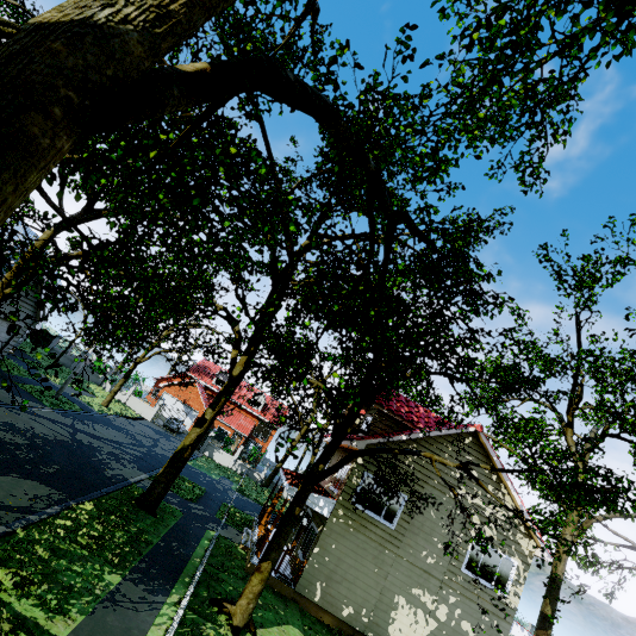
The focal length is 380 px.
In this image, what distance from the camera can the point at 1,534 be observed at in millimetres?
8453

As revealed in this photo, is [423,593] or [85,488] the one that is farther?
[423,593]

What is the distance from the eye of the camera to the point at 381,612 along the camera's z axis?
14785 millimetres

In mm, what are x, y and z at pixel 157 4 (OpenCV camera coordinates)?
(-1155, -2249, 2652)

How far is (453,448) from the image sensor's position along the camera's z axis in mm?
16913

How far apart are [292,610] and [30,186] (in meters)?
16.0

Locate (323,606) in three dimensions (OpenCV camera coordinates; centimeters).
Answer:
(15, 1096, 1456)

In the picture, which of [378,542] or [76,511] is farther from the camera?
[378,542]

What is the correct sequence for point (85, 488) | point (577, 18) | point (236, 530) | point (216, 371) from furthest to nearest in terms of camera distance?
point (216, 371) > point (236, 530) > point (85, 488) > point (577, 18)

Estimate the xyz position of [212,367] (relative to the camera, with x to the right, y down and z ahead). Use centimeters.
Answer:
(-1626, 757, 5736)

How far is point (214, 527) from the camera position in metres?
17.7

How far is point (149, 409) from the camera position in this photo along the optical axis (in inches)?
1512

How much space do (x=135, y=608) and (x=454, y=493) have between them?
837 centimetres

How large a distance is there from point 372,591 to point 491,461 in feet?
23.7

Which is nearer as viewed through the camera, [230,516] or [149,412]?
[230,516]

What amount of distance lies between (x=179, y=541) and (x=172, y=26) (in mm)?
15688

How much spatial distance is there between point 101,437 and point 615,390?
114 feet

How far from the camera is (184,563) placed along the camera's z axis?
40.4ft

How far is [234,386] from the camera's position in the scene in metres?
17.4

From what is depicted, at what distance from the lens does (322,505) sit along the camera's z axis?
612 inches

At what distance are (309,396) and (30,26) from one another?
117 feet

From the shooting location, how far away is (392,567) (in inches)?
601

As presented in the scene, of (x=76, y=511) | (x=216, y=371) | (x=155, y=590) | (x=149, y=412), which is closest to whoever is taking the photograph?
(x=155, y=590)
